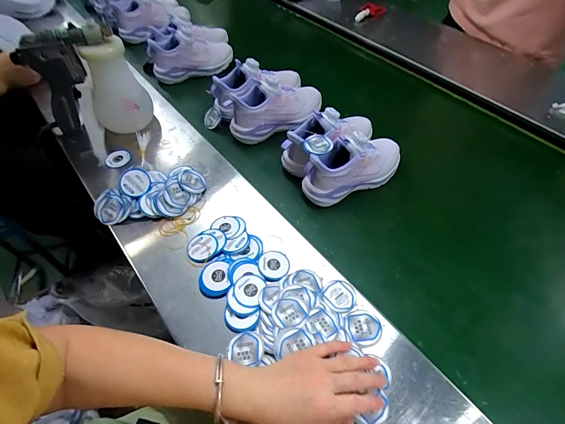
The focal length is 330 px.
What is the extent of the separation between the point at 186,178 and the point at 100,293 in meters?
0.335

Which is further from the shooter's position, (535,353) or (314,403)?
(535,353)

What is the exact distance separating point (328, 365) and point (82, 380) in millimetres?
250

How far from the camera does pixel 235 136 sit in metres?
0.671

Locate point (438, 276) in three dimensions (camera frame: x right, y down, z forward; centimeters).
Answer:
(23.8, 9.9, 49.7)

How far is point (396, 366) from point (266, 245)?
24.1cm

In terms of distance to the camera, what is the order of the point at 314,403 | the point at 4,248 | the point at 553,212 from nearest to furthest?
the point at 314,403 → the point at 553,212 → the point at 4,248

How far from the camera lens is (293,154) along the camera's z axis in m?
0.582

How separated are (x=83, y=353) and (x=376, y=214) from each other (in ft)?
1.507

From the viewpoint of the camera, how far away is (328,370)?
359 millimetres

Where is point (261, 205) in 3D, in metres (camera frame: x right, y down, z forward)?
(-0.036, -0.011, 0.559)

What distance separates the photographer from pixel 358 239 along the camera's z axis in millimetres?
549

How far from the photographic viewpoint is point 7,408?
9.66 inches

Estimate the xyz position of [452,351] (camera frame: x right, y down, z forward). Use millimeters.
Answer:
(229, 189, 439)

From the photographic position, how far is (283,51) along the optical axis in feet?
3.705

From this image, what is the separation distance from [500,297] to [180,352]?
0.447 meters

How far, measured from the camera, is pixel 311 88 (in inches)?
27.39

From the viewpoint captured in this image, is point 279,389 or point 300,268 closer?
point 279,389

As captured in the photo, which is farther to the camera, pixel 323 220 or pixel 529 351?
pixel 323 220

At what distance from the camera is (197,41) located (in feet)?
2.390

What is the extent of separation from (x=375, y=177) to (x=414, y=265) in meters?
0.170

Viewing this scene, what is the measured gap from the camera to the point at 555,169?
0.604 meters

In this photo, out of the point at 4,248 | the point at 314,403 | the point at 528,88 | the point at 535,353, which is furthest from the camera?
the point at 4,248
